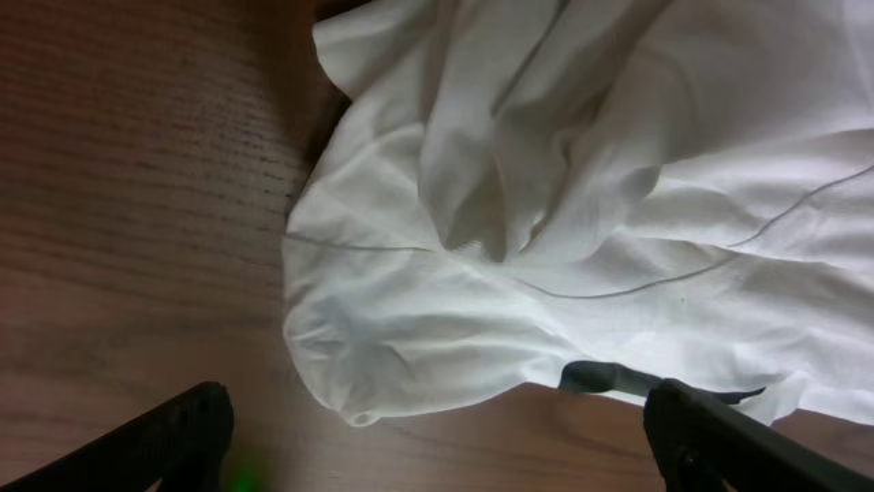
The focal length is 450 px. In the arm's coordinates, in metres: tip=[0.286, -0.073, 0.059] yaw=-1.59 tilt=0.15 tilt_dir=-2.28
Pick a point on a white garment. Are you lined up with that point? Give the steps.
White garment: pixel (587, 198)
Where the gripper would land: (420, 286)
Offset right in the image ≈ 0.027 m
Offset up in the image ≈ 0.046 m
Image right, in the arm's axes = (cos(yaw), sin(yaw)) = (cos(-1.59), sin(-1.59)) = (-0.019, -1.000)
Image up, in the arm's axes = (-sin(yaw), cos(yaw)) = (1.000, -0.019)
Move = offset right · image right + offset up · image up = 0.027 · (-0.019, -1.000) + 0.046 · (1.000, -0.019) = (0.045, -0.028) m
Goal = tip + move = (0.286, -0.073) + (0.045, -0.028) = (0.331, -0.101) m
Length of the move = √(0.045² + (-0.028)²) = 0.053 m
Lined up (within 0.02 m)? 0.053 ≥ 0.02, so no
